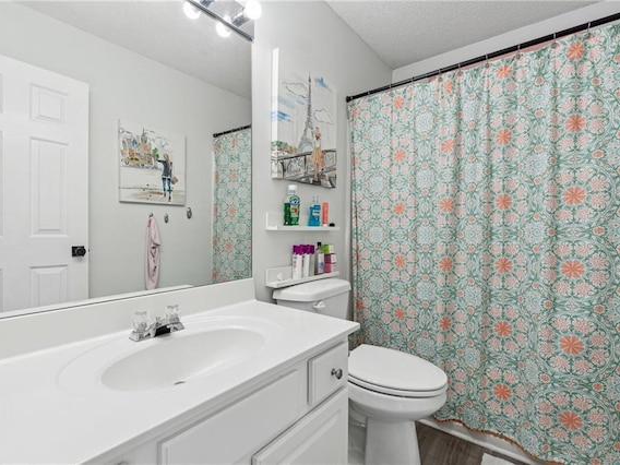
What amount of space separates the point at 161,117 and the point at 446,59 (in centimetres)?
218

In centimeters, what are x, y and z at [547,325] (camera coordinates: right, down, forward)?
(106, 41, 137)

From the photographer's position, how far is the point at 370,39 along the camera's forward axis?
2.15 meters

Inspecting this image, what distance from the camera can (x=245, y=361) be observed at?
29.2 inches

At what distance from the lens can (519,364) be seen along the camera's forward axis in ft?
4.86

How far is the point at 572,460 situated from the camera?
1.35 metres

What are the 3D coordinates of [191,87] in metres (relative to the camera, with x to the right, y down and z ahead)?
(-0.44, -0.53, 1.15)

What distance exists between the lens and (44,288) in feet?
2.72

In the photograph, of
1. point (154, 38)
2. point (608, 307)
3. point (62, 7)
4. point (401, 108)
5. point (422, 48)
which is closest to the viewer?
point (62, 7)

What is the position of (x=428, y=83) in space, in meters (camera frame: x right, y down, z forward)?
(0.66, -0.83, 1.72)

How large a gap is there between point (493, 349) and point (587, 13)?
2024mm

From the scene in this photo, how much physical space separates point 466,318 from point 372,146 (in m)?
1.12

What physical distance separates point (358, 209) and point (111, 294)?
1.45m

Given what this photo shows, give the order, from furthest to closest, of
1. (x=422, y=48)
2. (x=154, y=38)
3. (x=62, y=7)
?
(x=422, y=48), (x=154, y=38), (x=62, y=7)

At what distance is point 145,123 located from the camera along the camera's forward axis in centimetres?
101

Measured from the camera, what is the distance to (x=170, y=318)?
0.96 m

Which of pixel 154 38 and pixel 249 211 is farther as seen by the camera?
pixel 249 211

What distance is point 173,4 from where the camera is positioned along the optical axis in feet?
3.61

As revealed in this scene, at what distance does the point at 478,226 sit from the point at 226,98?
4.41 feet

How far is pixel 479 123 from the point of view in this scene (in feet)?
5.19

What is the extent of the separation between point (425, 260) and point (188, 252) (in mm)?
1251

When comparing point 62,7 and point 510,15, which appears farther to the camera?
point 510,15

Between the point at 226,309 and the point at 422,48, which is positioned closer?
the point at 226,309
